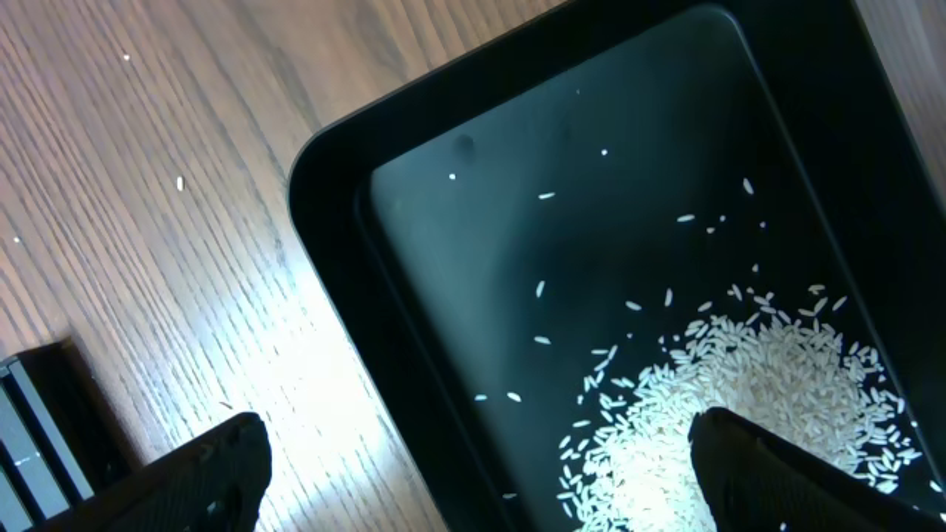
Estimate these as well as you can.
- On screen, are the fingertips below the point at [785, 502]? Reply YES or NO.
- NO
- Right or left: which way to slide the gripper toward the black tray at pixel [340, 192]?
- Left
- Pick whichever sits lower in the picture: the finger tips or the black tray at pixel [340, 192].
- The finger tips
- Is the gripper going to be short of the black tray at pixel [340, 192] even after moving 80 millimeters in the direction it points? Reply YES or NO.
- YES
